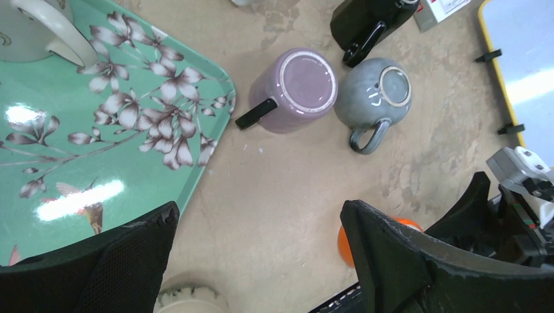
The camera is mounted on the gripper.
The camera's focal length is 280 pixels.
Question: Looking from the camera, should the label 'the mug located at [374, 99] is on the right of the handle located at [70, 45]' be rejected?
Answer: no

Question: If the camera focused exactly on the handle, would the mug be blurred because it lies in front of the focus or behind the focus?
Answer: behind the focus

Question: If the mug and the handle were accidentally swapped, on which side of the handle would the mug then be, left or right?
Answer: left

Question: With pixel rows counted downward from the top edge, which has the smaller row number, the mug or the handle?
Answer: the handle

